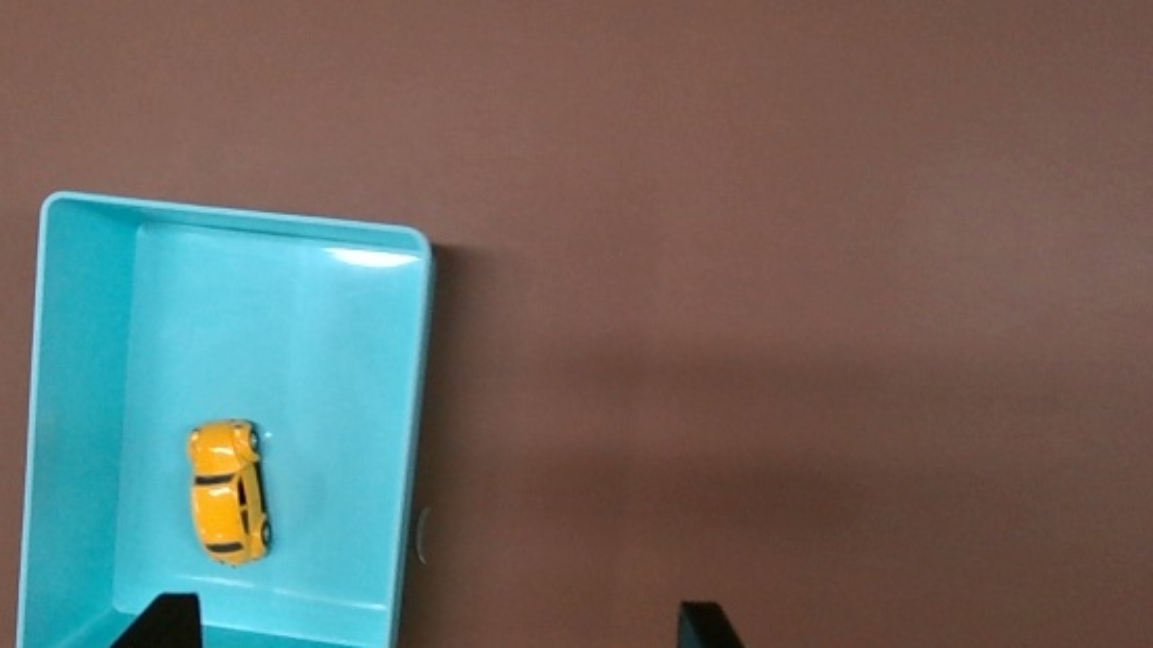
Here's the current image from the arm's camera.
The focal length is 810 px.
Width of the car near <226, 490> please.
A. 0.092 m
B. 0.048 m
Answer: B.
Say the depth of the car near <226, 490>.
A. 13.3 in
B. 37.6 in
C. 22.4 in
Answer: C.
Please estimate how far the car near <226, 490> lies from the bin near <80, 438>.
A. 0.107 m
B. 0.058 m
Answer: A.
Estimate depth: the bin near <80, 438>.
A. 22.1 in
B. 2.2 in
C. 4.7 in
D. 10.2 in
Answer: A.
